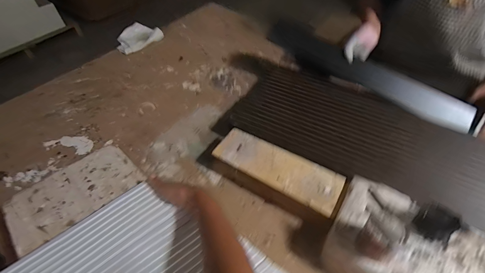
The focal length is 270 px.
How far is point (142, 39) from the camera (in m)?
0.947
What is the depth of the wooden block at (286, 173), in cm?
67.4
